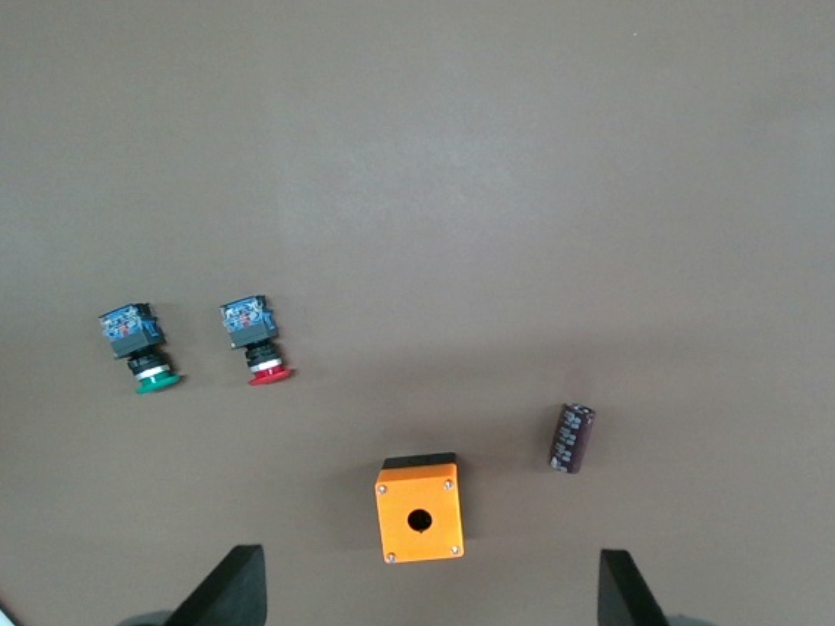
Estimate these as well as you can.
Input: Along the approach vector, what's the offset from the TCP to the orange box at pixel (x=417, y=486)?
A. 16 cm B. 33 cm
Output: B.
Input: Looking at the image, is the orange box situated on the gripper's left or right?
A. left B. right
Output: A.
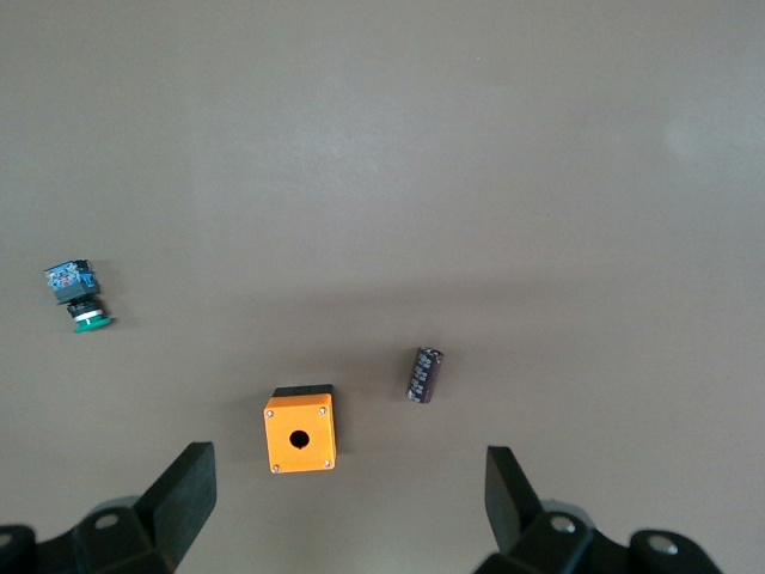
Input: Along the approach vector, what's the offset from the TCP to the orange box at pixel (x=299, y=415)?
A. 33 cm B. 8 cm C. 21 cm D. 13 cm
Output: A.
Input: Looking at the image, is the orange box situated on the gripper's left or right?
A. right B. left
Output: B.
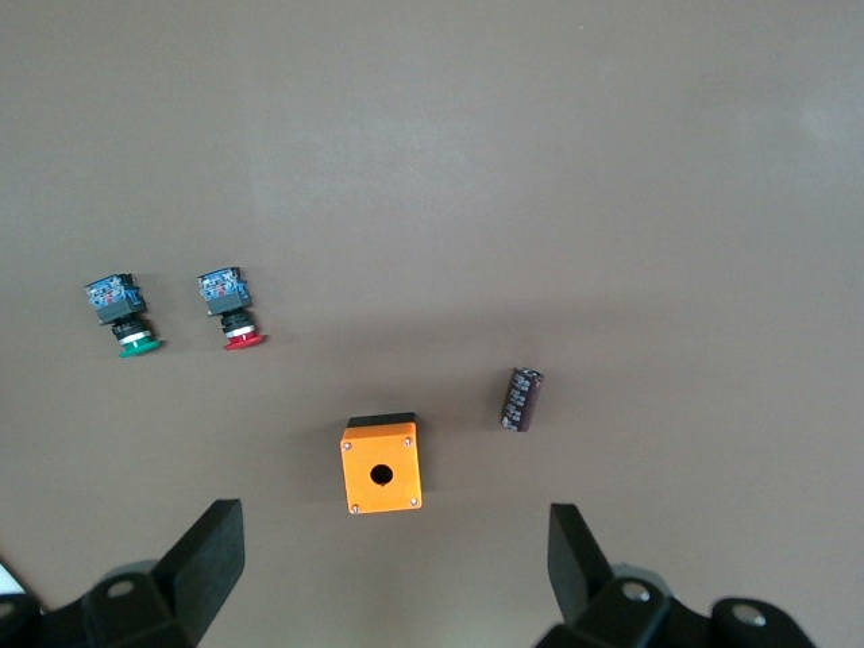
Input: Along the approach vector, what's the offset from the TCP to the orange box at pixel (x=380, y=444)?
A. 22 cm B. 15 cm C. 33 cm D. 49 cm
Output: C.
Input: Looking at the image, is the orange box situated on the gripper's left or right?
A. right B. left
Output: B.
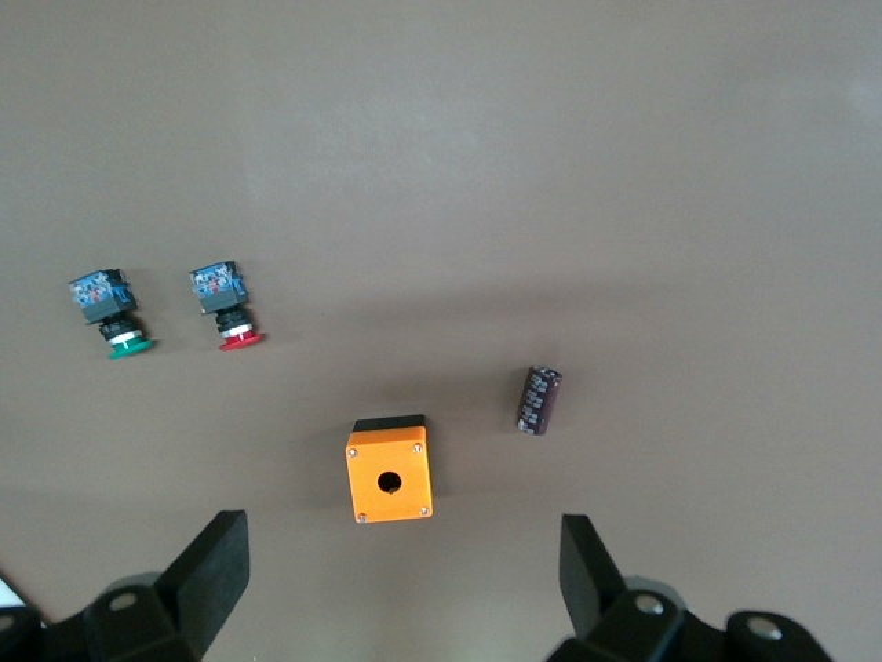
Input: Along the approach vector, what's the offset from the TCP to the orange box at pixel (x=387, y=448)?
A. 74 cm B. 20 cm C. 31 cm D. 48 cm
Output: C.
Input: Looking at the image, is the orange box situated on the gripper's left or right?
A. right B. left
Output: B.
